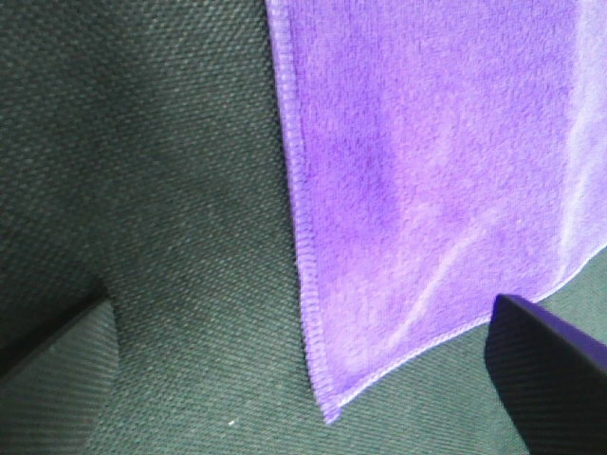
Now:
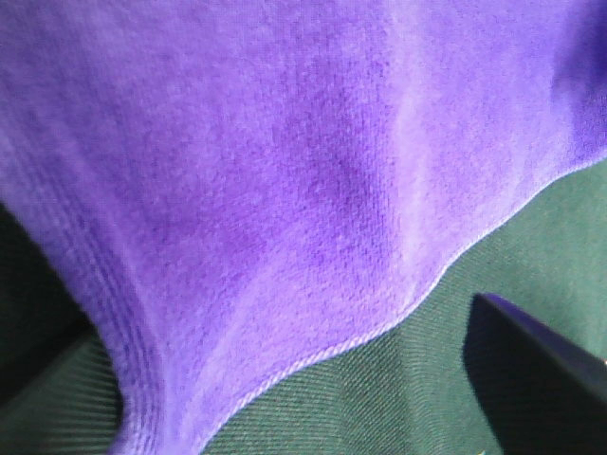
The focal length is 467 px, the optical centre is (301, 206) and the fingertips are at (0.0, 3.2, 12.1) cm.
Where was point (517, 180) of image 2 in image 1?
out of view
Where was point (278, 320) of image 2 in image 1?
[467, 282]
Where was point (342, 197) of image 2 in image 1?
[527, 189]
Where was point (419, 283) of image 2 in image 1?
[568, 267]
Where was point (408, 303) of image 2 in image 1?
[558, 281]
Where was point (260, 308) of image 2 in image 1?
[455, 269]
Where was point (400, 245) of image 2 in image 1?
[560, 231]
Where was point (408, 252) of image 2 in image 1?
[564, 239]
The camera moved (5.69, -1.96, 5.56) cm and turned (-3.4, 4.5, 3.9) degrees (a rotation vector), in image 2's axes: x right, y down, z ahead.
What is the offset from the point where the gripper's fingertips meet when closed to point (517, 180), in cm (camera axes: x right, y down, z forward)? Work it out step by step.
Same point in image 1: out of view, so can't triangulate
Estimated depth ≈ 19.8 cm
Right of the camera = (x - centre x) × depth / focal length = (517 - 301) × 19.8 / 467 = 9.2 cm
Down from the camera = (y - centre y) × depth / focal length = (180 - 206) × 19.8 / 467 = -1.1 cm
Offset = (right, down, depth) - fingertips = (9.2, -1.1, 19.8) - (0.0, 3.2, 12.1) = (9.2, -4.3, 7.7) cm
Between the fingers? no
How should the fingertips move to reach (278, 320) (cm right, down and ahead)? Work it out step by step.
Same point in image 1: (467, 282)
Lens distortion: small
Without the rotation = (467, 282) rotated by (3.4, -4.5, -3.9) degrees = (429, 242)
Disparity in x = 429 - 278 = 151 px
Pixels from centre = 429 - 301 = 128 px
Depth = (focal length × move right - pixels from centre × move ahead) / disparity = (467 × 5.69 - 128 × 5.56) / 151 = (2657.23 - 711.68) / 151 = 1945.55 / 151 = 12.9 cm
Right of the camera = (x - centre x) × depth / focal length = (278 - 301) × 12.9 / 467 = -0.6 cm
Down from the camera = (y - centre y) × depth / focal length = (320 - 206) × 12.9 / 467 = 3.1 cm
Offset = (right, down, depth) - fingertips = (-0.6, 3.1, 12.9) - (0.0, 3.2, 12.1) = (-0.6, -0.1, 0.8) cm
Between the fingers? maybe
